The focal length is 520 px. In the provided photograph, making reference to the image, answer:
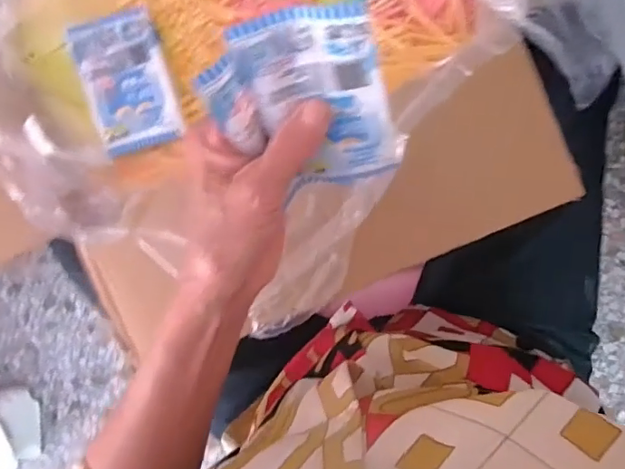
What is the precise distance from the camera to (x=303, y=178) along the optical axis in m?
0.329

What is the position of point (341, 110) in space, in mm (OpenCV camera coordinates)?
(15, -61, 268)

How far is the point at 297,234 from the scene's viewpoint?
15.73 inches

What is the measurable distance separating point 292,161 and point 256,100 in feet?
0.113

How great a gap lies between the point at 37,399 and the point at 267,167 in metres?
1.210

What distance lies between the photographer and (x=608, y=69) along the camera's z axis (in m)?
0.447

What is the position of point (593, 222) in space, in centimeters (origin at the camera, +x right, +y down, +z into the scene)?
(30.1, -1.3, 53.8)

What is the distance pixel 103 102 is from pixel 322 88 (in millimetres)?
266

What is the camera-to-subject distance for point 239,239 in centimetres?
27.2

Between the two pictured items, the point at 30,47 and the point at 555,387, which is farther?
the point at 30,47

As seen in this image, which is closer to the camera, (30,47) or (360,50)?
(360,50)

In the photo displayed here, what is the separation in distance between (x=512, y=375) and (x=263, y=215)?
8.95 inches

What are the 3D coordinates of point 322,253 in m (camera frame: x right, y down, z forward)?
(0.008, 0.014, 0.386)

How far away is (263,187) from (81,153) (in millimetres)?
255

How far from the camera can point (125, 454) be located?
1.061 ft

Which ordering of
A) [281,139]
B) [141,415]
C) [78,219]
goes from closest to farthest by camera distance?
[281,139] < [141,415] < [78,219]

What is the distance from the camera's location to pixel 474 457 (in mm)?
237

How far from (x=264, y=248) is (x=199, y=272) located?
0.038 meters

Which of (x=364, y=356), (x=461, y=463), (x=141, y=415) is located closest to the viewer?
(x=461, y=463)

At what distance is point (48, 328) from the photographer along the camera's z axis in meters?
1.230

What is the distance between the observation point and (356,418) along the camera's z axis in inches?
11.12

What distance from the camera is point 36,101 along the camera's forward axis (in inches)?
18.14

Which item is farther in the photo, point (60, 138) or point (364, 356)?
point (60, 138)
